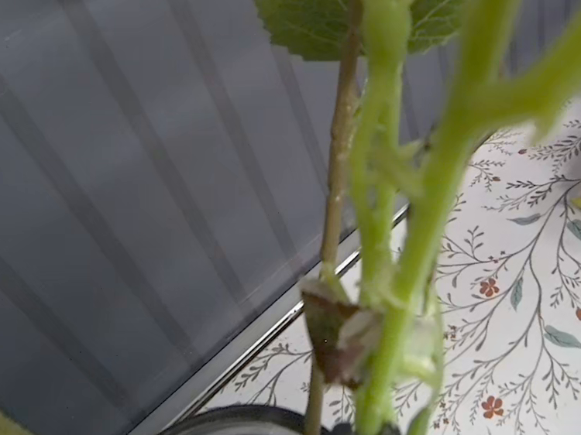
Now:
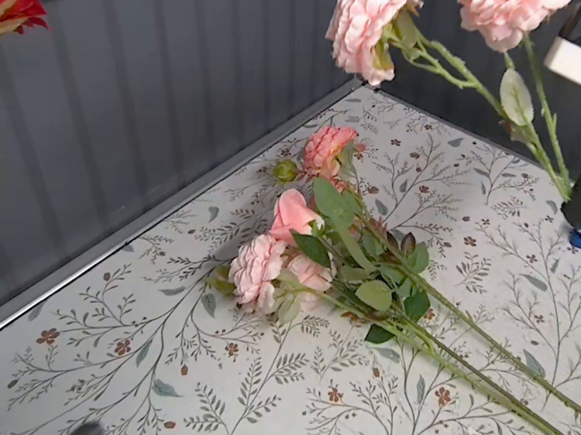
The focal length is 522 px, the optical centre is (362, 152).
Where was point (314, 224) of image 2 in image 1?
out of view
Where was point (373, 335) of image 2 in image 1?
out of view
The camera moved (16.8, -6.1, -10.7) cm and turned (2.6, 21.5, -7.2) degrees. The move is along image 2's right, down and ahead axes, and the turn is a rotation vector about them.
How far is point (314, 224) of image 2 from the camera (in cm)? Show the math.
In image 1: out of view, so can't triangulate
Depth ≈ 56.1 cm
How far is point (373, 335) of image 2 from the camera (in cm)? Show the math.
In image 1: out of view, so can't triangulate
Depth ≈ 55.5 cm
